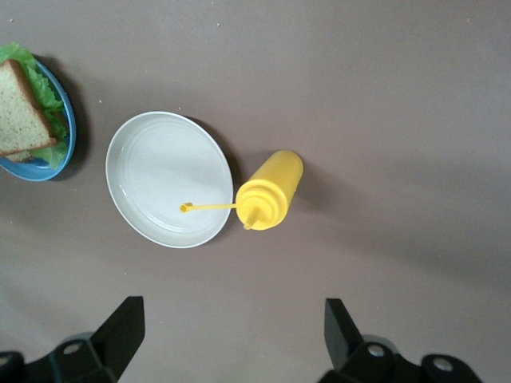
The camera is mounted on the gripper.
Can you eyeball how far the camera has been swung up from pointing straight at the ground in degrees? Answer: 24°
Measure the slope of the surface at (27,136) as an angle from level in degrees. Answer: 6°
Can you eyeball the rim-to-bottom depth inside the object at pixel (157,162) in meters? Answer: 0.019m
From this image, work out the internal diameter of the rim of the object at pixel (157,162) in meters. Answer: 0.186m
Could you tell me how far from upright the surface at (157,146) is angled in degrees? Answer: 85°
